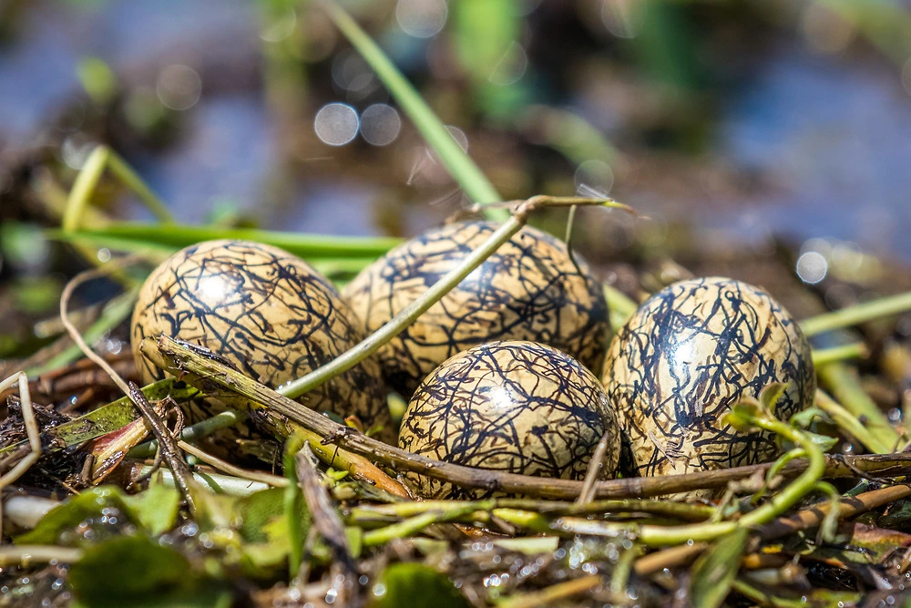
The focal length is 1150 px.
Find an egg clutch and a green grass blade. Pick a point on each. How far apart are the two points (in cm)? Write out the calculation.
Egg clutch: at (497, 353), depth ≈ 11.9 cm
Green grass blade: at (208, 233), depth ≈ 15.2 cm
Offset across the image ≈ 4.0 cm
Depth offset = 15.2 - 11.9 = 3.3 cm
Straight-line distance = √(offset across the image² + depth offset²) = √(4.0² + 3.3²) = 5.2 cm
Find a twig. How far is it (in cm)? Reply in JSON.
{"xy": [127, 386], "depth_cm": 11.6}
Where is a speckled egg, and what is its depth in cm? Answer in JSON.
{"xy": [481, 300], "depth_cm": 12.9}
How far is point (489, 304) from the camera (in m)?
0.129
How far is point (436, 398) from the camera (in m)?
0.117
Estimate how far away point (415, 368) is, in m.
0.132
